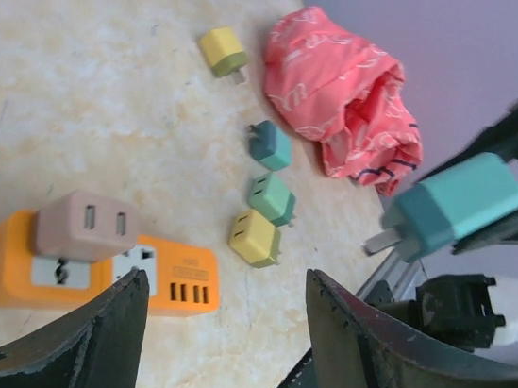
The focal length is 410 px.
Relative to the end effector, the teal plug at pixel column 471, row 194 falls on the right.
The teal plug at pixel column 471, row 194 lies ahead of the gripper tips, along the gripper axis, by 3.1 cm.
